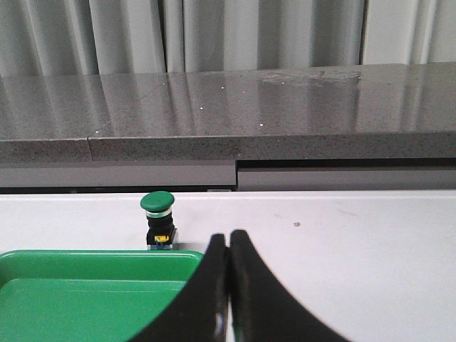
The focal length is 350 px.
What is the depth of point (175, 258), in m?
0.383
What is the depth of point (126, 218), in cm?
50.7
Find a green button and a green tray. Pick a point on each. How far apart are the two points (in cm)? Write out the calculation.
Green button: pixel (157, 201), depth ≈ 39.2 cm
Green tray: pixel (60, 295), depth ≈ 37.3 cm
Gap across the image ≈ 13.7 cm
Depth gap = 39.2 - 37.3 = 1.9 cm
Total distance = √(gap across the image² + depth gap²) = √(13.7² + 1.9²) = 13.8 cm
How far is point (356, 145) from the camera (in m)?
0.509
